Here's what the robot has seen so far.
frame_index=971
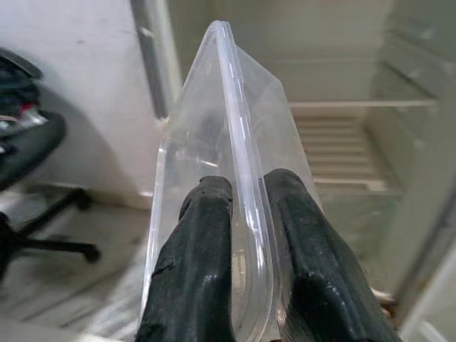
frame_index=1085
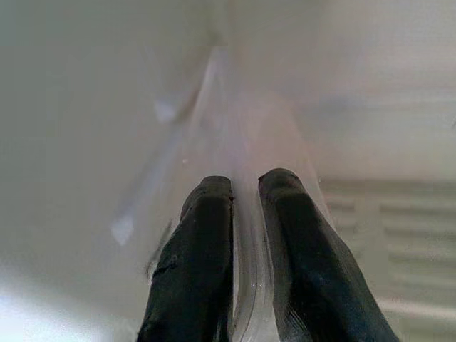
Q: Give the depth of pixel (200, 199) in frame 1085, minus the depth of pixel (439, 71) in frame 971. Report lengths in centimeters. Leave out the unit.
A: -37.2
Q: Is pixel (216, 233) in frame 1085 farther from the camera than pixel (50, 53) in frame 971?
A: No.
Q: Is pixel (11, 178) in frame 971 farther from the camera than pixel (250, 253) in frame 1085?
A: Yes.
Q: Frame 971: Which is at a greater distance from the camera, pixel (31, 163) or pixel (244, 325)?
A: pixel (31, 163)
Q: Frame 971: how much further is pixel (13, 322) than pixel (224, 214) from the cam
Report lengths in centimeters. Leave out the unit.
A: 79.6
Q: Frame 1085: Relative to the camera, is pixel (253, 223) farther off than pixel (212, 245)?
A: Yes.
